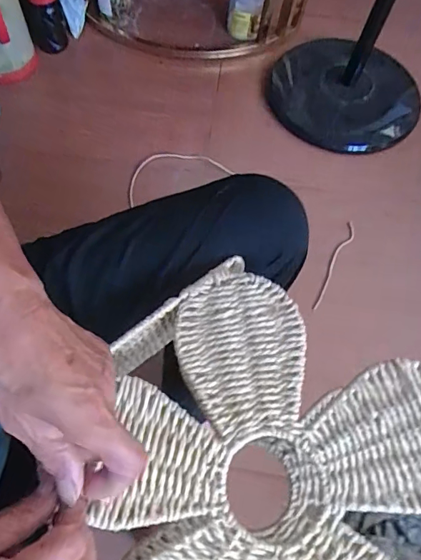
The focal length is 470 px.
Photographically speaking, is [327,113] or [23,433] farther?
[327,113]

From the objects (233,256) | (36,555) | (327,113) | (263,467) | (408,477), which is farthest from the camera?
(327,113)

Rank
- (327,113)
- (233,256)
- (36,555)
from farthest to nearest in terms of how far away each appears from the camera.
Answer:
(327,113)
(233,256)
(36,555)

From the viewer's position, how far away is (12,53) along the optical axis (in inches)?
39.59

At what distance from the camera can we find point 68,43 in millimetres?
1100

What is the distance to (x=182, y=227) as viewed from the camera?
0.46 m

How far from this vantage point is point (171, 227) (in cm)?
46.6

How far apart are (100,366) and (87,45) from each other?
3.372ft

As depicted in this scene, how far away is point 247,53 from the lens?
1.16 m

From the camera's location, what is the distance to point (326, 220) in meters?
0.99

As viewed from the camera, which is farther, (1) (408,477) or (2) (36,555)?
(1) (408,477)

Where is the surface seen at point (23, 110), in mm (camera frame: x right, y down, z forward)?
(-484, -441, 1155)

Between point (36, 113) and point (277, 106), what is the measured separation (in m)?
0.62

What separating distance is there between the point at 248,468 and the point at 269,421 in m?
0.47

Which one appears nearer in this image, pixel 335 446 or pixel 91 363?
pixel 91 363

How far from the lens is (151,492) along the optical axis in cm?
36.7

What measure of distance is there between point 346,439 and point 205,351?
0.13 meters

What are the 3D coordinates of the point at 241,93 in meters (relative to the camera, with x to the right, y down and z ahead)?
(0.079, -0.473, 1.168)

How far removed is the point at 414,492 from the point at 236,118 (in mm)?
885

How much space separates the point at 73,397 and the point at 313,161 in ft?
2.88

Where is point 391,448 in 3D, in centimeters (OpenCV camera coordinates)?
(14.2, 13.2, 39.2)

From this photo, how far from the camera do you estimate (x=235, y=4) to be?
1.12 meters

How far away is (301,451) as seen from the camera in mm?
481
